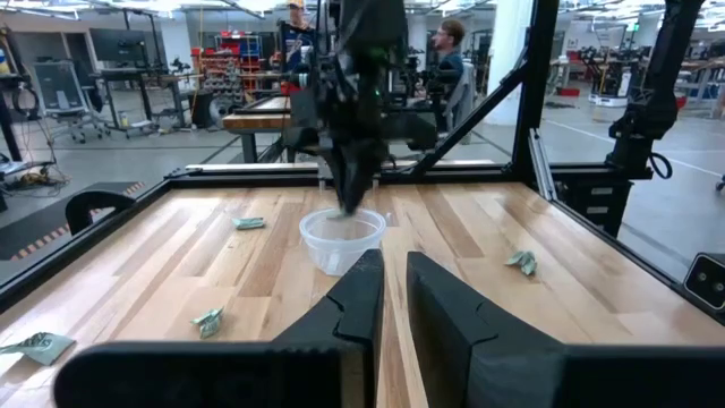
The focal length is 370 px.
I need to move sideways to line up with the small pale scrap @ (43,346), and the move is 0.299 metres to the left.
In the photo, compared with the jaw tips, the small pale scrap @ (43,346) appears lower.
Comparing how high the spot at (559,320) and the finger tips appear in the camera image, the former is lower.
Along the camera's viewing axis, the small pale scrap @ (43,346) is 0.325 metres out.
